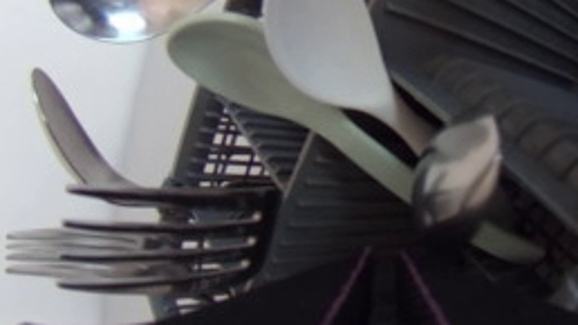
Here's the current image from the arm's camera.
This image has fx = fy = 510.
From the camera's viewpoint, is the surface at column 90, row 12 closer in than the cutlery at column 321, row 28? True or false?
false
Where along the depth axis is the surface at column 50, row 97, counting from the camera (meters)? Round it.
~0.18 m
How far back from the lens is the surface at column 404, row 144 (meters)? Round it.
~0.13 m
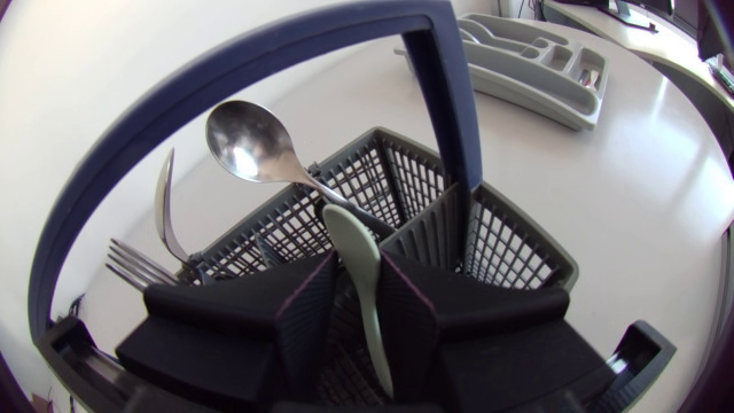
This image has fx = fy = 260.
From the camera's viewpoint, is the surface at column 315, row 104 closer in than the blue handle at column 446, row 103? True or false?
false
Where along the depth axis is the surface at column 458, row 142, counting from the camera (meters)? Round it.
~0.09 m
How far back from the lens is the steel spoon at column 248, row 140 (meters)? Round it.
~0.13 m
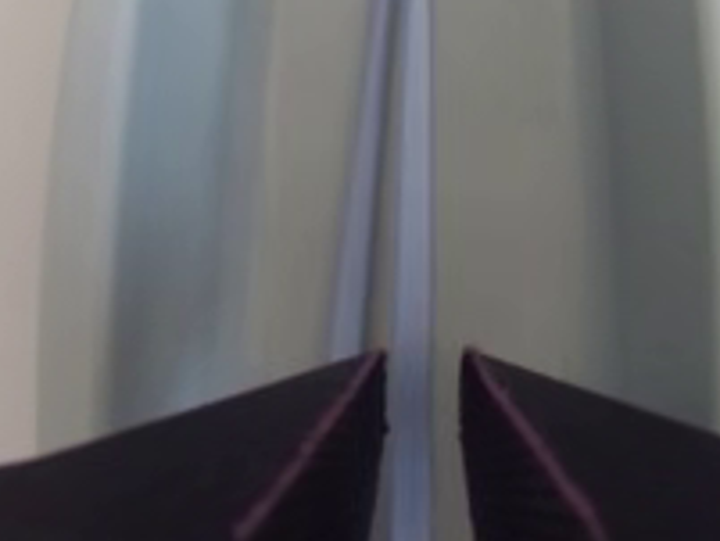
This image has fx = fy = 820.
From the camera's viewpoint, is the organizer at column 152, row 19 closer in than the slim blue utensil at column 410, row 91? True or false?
true
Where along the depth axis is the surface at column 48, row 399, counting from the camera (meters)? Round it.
~0.10 m
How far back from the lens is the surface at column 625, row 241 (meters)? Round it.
~0.13 m
